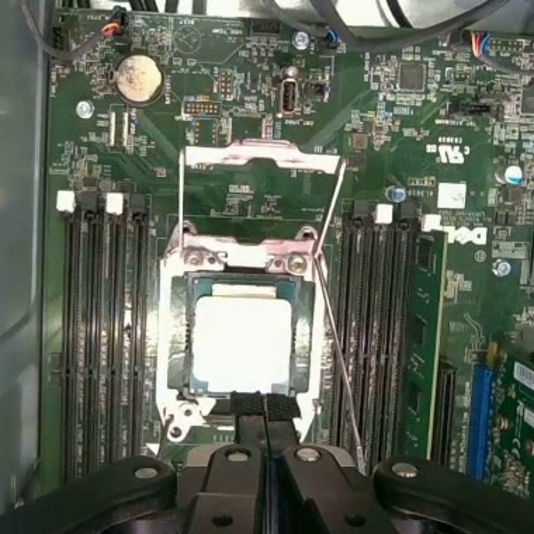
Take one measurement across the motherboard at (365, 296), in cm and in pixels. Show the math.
Actual size: about 18.7 cm
Edge pixels: (354, 453), (384, 54)
Size in pixels = sqrt((384 - 354)^2 + (453 - 54)^2) = 400 px
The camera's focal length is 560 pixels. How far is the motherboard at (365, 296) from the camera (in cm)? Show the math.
Depth = focal length * actual size / size in pixels = 560 * 18.7 / 400 = 26.2 cm
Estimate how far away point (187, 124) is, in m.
0.251
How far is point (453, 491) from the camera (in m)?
0.097
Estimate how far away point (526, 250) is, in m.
0.261
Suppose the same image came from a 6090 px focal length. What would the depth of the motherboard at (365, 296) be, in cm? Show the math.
Depth = focal length * actual size / size in pixels = 6090 * 18.7 / 400 = 284.7 cm
